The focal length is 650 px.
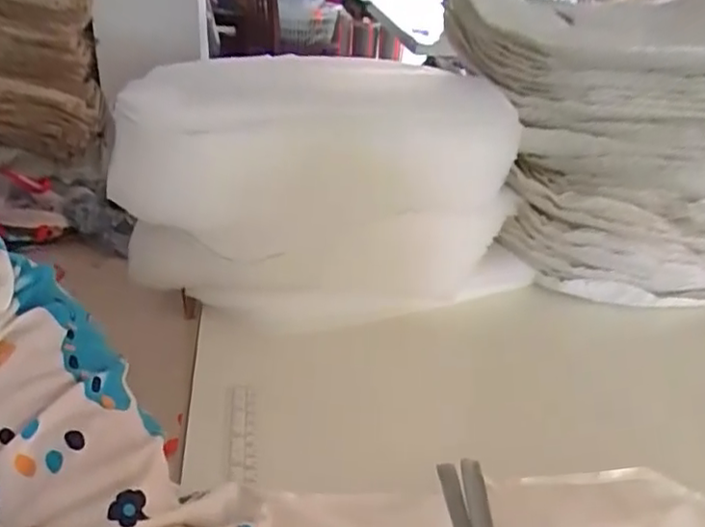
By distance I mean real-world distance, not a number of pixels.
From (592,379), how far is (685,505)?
0.296 m

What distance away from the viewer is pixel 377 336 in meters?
0.525

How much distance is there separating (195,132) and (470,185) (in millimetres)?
207

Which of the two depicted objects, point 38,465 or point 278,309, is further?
point 278,309

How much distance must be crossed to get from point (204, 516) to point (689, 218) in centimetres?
42.5

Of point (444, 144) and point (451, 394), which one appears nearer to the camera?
point (444, 144)

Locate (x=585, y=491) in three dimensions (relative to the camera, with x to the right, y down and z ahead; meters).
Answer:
(0.116, 0.115, 0.330)

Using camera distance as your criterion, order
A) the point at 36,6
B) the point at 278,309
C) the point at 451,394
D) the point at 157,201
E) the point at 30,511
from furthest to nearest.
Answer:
1. the point at 36,6
2. the point at 451,394
3. the point at 278,309
4. the point at 157,201
5. the point at 30,511

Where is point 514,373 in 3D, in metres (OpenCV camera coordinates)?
(0.147, 0.101, 0.600)

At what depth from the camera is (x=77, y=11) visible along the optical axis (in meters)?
2.407

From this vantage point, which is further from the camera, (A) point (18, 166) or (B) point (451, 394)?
(A) point (18, 166)

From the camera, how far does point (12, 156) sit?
2338 millimetres

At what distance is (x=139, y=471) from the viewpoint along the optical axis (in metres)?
0.266

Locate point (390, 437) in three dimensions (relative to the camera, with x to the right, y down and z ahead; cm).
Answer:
(3.4, 15.4, 57.6)

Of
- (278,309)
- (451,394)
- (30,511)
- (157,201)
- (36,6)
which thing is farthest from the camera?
(36,6)

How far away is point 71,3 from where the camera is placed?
2324 mm

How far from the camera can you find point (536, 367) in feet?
1.990

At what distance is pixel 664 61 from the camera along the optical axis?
46.2 centimetres

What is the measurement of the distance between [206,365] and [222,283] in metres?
0.096

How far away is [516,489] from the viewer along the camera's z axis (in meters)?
0.332

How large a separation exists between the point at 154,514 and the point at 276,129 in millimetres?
269

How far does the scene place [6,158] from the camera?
7.611 feet

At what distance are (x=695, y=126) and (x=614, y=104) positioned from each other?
0.078 meters
